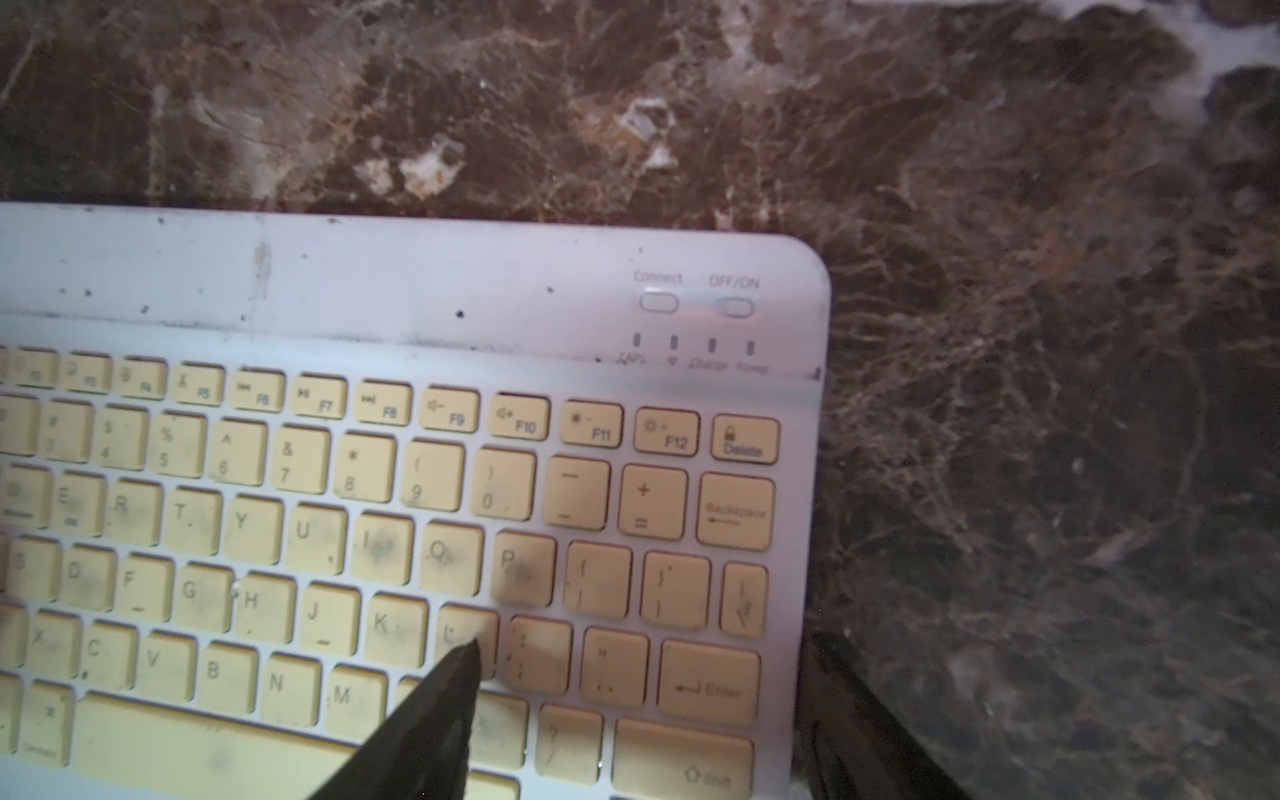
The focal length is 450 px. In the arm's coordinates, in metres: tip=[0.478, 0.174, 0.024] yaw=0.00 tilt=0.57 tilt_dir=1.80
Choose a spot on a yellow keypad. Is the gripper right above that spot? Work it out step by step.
Yellow keypad: pixel (255, 387)
Spot straight below the gripper: (636, 667)
Offset right in the picture ~ -0.091 m
Offset up in the picture ~ 0.056 m
Picture right, in the arm's axes = (cos(yaw), sin(yaw)) = (cos(0.00), sin(0.00)) = (1.000, 0.000)
Picture up, in the arm's axes = (-sin(yaw), cos(yaw)) = (0.000, 1.000)
Move = offset right * picture right + offset up * picture up = -0.091 * (1.000, 0.000) + 0.056 * (0.000, 1.000) = (-0.091, 0.056) m
Target = tip + move = (0.478, 0.174) + (-0.091, 0.056) = (0.387, 0.230) m
Length of the move = sqrt((-0.091)**2 + 0.056**2) = 0.107 m
Lined up (within 0.02 m)? 0.107 >= 0.02, so no
